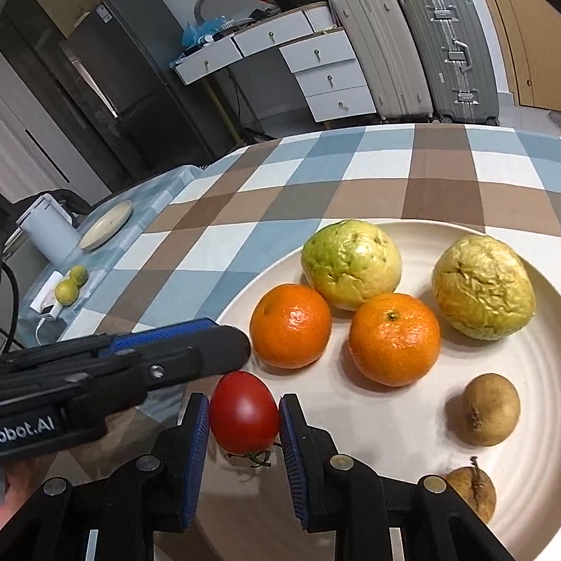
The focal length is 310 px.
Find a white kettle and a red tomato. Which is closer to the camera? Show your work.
White kettle: pixel (45, 231), depth ≈ 84.1 cm
Red tomato: pixel (245, 418), depth ≈ 11.5 cm
Comparison: 11.5 < 84.1
Closer to the camera: red tomato
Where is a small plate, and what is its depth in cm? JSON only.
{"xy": [106, 224], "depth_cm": 79.1}
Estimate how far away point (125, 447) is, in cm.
19.0
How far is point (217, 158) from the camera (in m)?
1.83
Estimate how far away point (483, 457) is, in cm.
9.2
